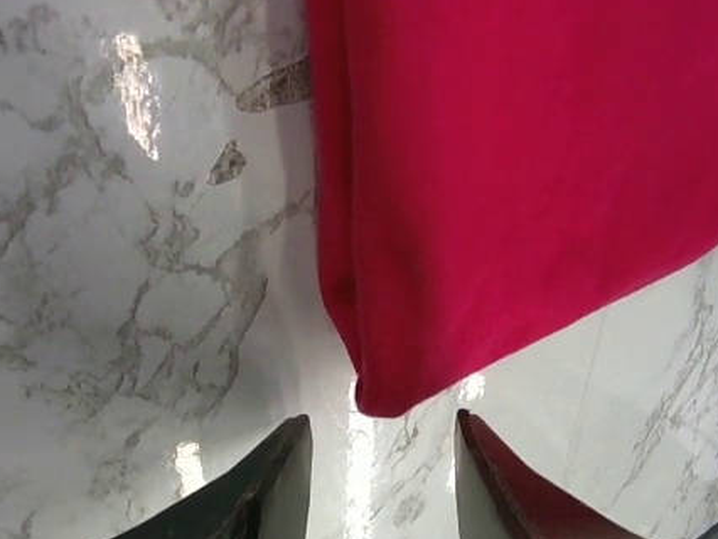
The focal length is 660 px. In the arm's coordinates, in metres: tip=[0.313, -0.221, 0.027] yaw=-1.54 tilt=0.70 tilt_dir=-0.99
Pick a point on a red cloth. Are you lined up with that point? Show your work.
Red cloth: pixel (551, 118)
Where the gripper would land if it went straight down: (335, 392)
Gap right in the picture ≈ 0.045 m
Gap up in the picture ≈ 0.063 m
Picture right, in the arm's axes = (cos(yaw), sin(yaw)) = (cos(-1.54), sin(-1.54)) = (0.031, -1.000)
Picture up, in the arm's axes = (-sin(yaw), cos(yaw)) = (1.000, 0.031)
Move = gap right × picture right + gap up × picture up = 0.045 × (0.031, -1.000) + 0.063 × (1.000, 0.031) = (0.064, -0.043) m
Goal = tip + move = (0.313, -0.221) + (0.064, -0.043) = (0.377, -0.264) m
Length of the move = √(0.064² + (-0.043)²) = 0.077 m
Lined up (within 0.02 m)? 0.077 ≥ 0.02, so no
